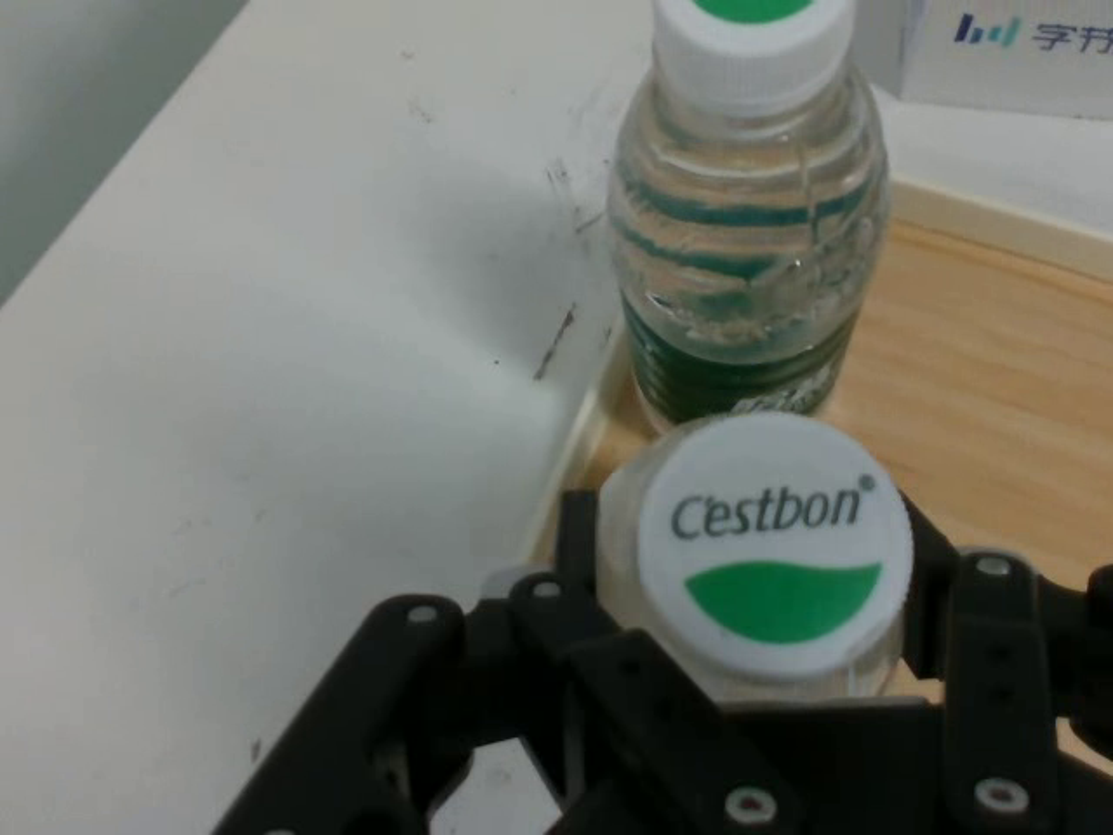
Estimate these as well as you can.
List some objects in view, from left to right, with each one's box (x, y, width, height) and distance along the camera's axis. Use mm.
1. wooden tray: [570, 224, 543, 364], 332 mm
2. white box: [856, 0, 257, 118], 338 mm

